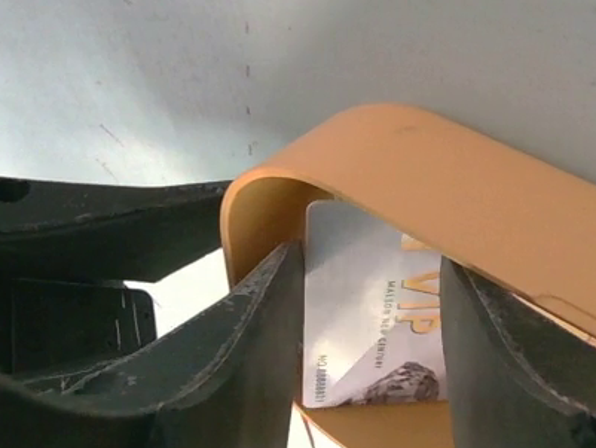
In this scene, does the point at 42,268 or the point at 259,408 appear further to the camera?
the point at 42,268

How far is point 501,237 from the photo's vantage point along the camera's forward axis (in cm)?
12.0

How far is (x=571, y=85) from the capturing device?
0.13 m

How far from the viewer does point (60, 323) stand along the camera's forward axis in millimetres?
212

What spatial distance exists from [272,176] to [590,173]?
0.233 feet

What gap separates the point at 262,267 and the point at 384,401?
91 mm

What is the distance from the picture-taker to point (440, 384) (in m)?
0.20

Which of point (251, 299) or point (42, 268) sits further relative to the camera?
point (42, 268)

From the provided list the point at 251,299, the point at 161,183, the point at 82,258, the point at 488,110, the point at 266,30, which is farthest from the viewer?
the point at 161,183

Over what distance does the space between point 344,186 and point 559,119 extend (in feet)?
0.16

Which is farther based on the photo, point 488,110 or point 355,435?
point 355,435

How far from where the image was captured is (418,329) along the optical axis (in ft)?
0.59

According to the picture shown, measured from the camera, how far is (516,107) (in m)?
0.14

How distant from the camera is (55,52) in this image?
28.4 cm

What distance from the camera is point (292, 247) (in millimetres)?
141

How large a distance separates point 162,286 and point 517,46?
25.5 cm

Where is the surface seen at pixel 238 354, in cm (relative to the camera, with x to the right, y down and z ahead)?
(-0.8, 1.7, 8.7)

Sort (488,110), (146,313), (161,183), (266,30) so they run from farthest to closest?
(161,183)
(146,313)
(266,30)
(488,110)

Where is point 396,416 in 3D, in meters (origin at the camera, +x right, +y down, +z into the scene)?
(0.031, 0.059, 0.200)

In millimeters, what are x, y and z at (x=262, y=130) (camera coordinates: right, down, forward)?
(-11, -31, 212)

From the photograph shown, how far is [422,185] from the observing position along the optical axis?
13.1 cm

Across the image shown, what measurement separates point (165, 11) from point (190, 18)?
0.01 metres

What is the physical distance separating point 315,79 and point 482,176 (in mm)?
66
